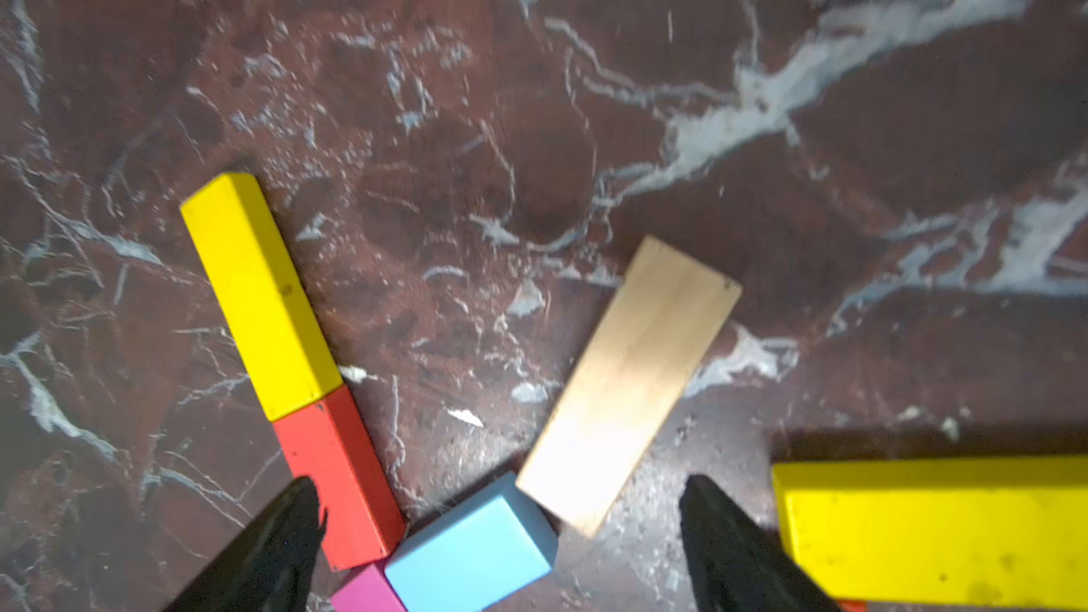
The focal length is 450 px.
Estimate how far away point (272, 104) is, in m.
0.18
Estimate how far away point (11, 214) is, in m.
0.24
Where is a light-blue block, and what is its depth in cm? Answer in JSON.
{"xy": [469, 554], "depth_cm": 15.8}
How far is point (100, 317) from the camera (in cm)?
22.7
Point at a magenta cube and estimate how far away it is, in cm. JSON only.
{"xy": [372, 610], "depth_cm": 17.2}
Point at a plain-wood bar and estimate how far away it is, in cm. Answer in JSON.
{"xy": [630, 382], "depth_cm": 13.7}
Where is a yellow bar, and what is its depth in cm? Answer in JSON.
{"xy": [258, 292], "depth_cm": 17.6}
